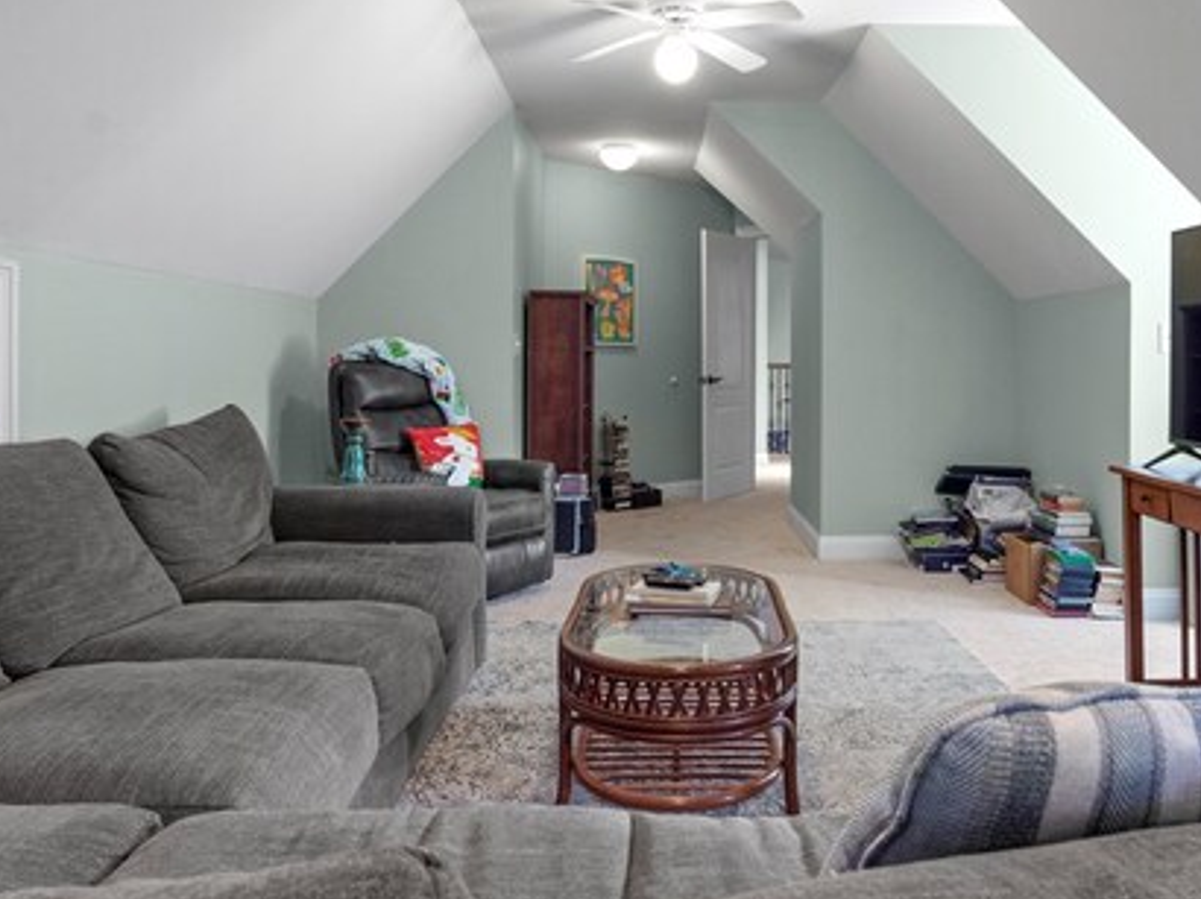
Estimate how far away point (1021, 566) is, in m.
4.344
